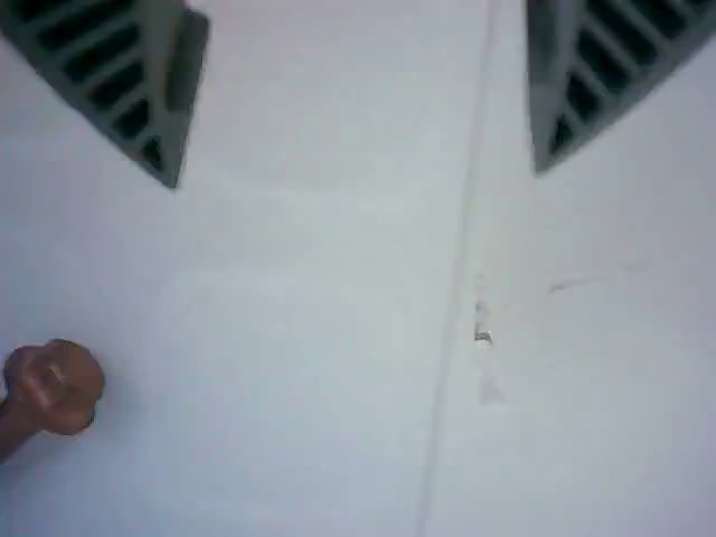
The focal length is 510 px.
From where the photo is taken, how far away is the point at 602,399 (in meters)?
0.21

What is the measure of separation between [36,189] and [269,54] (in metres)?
0.12

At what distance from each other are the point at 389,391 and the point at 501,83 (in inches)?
5.82

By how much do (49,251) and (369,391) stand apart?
0.15 m

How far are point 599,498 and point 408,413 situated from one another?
8.4 centimetres

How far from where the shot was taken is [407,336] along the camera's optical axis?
0.21m

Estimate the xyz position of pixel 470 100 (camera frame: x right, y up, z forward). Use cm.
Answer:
(5.7, 7.4, 23.3)

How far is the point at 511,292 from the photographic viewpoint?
0.721 feet

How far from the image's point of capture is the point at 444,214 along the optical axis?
0.22m

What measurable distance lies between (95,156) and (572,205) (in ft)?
0.69

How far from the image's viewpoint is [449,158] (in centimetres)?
22.8

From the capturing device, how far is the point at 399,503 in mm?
205

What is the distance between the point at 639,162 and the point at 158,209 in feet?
0.70

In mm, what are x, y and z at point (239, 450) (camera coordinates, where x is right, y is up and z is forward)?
(-43, -76, 206)

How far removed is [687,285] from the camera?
0.731ft

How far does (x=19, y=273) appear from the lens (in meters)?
0.21

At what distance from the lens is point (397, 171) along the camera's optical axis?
227mm

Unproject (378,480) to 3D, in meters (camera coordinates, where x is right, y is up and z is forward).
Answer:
(0.013, -0.088, 0.206)
